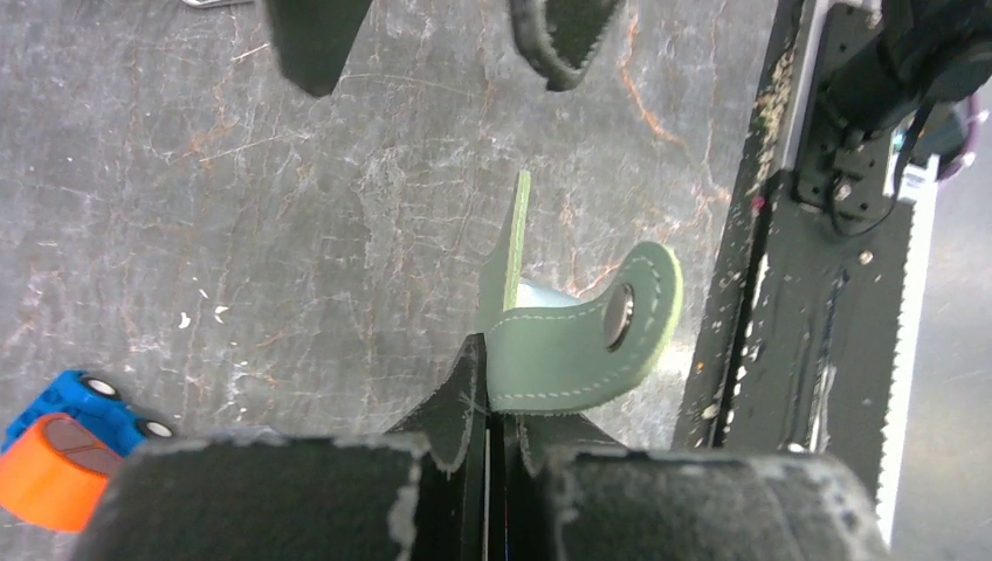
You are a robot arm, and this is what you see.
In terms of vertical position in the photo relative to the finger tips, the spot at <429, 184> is further up.
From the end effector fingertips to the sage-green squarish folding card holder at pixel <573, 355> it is 6.9 cm.
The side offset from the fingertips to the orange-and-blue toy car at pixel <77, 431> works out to 24.1 cm to the left.
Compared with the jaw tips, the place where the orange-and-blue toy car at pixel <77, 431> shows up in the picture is lower.
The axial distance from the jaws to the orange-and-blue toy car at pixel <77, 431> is 3.7 cm.
